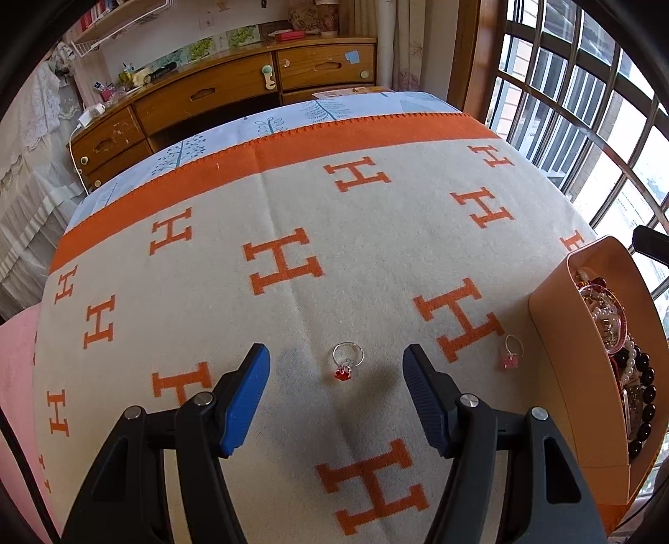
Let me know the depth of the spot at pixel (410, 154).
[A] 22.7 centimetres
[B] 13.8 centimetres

A

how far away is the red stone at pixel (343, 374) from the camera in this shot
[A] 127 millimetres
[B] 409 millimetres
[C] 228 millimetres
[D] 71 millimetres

A

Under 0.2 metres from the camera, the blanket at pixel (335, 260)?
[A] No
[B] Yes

B

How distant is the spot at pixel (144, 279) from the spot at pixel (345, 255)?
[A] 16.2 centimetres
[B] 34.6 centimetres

A

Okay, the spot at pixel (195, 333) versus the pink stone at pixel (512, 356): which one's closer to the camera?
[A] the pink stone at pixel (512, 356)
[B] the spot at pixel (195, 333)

A

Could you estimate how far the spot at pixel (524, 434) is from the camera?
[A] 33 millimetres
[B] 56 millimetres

B

